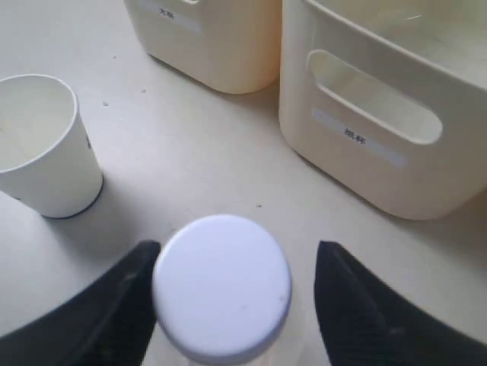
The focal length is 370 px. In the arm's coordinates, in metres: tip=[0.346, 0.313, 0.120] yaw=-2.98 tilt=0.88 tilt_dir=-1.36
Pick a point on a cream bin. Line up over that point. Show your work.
Cream bin: at (384, 76)
Going straight down, the gripper lands at: (240, 266)
Error right in the picture: about 0.069 m
Error up in the picture: about 0.098 m
Picture right, in the arm's axes = (cos(yaw), sin(yaw)) = (cos(-2.98), sin(-2.98)) = (-0.987, -0.161)
Picture up, in the arm's axes = (-sin(yaw), cos(yaw)) = (0.161, -0.987)
Move = error right * picture right + error up * picture up = 0.069 * (-0.987, -0.161) + 0.098 * (0.161, -0.987) = (-0.052, -0.108) m
Goal = tip + move = (0.346, 0.313) + (-0.052, -0.108) = (0.294, 0.205) m
Distance to move = sqrt((-0.052)^2 + (-0.108)^2) = 0.120 m
Already lined up (within 0.02 m)? 0.120 >= 0.02, so no
